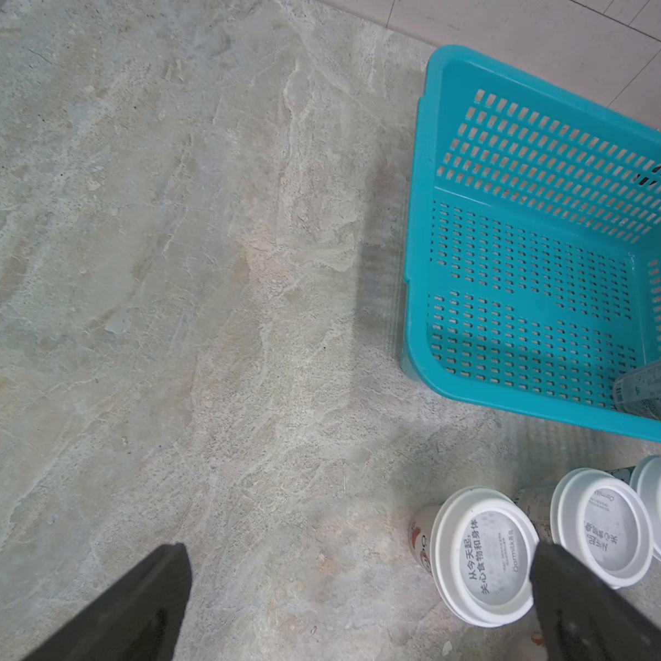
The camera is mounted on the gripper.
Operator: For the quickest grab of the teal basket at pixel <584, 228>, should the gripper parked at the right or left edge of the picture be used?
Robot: right
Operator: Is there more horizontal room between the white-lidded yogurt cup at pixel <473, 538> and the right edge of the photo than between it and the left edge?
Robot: no
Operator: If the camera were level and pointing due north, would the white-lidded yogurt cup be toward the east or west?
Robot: east
